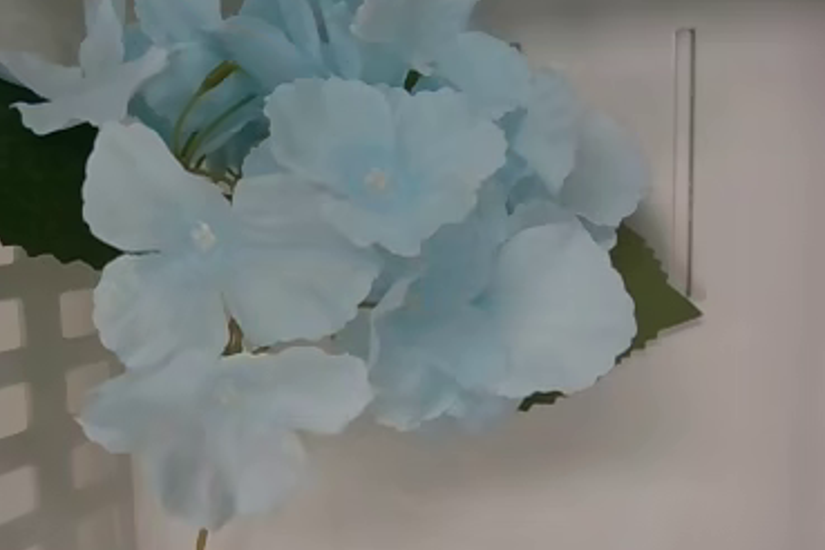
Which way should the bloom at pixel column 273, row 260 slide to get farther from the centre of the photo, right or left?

left

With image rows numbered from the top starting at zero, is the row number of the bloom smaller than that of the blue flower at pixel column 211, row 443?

yes

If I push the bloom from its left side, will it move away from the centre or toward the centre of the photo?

toward the centre

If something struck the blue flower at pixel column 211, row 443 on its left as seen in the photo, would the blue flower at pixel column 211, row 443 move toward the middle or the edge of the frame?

the middle

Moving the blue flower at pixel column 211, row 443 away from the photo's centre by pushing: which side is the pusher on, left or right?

right

